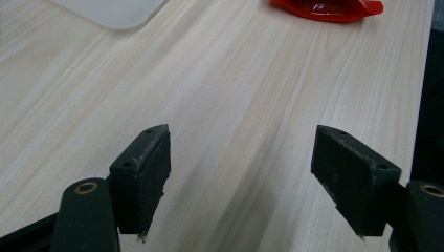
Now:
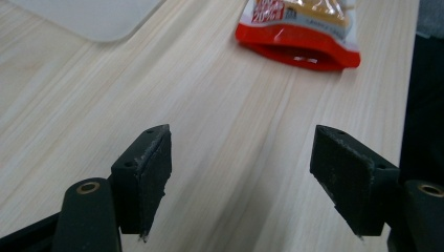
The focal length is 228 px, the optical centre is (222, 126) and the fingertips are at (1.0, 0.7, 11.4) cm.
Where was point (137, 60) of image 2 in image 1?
[152, 47]
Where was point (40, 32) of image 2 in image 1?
[57, 19]
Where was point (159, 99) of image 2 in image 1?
[173, 86]
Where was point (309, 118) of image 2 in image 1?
[322, 107]
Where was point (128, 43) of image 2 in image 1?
[143, 30]
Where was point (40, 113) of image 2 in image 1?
[58, 98]
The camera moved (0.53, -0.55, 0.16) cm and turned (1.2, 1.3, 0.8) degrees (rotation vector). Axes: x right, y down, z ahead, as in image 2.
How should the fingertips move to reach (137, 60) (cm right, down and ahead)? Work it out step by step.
In image 1: (152, 47)
Lens distortion: small
Corrected for the turn = (152, 47) rotated by (-1.2, -1.3, -0.8) degrees = (146, 53)
Parallax in x = 146 - 137 = 9 px, too small to triangulate
Depth ≈ 15.9 cm
Right of the camera = (x - centre x) * depth / focal length = (137 - 222) * 15.9 / 228 = -5.9 cm
Down from the camera = (y - centre y) * depth / focal length = (60 - 126) * 15.9 / 228 = -4.6 cm
Offset = (right, down, depth) - fingertips = (-5.9, -4.6, 15.9) - (1.0, 0.7, 11.4) = (-6.9, -5.3, 4.5) cm
Between the fingers? no
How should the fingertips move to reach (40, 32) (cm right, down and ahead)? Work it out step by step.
In image 1: (57, 19)
Lens distortion: small
Corrected for the turn = (57, 19) rotated by (-1.2, -1.3, -0.8) degrees = (49, 25)
Parallax in x = 49 - 40 = 9 px, too small to triangulate
Depth ≈ 16.1 cm
Right of the camera ≈ -13.0 cm
Down from the camera ≈ -6.7 cm
Offset = (right, down, depth) - fingertips = (-13.0, -6.7, 16.1) - (1.0, 0.7, 11.4) = (-14.0, -7.4, 4.7) cm
Between the fingers? no
